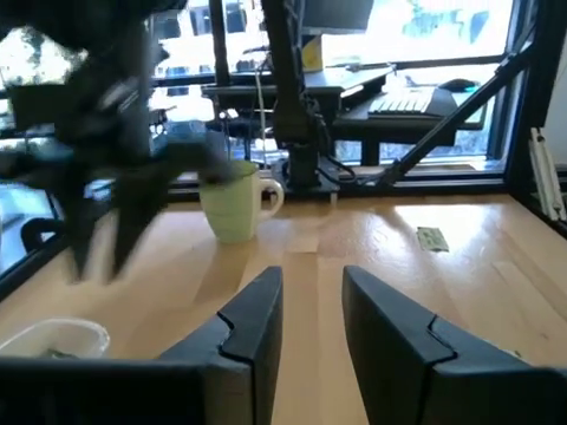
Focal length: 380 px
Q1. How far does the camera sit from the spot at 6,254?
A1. approximately 2220 mm

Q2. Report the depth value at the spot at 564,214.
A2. approximately 578 mm

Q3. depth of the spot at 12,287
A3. approximately 463 mm

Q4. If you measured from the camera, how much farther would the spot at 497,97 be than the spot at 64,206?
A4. approximately 398 mm

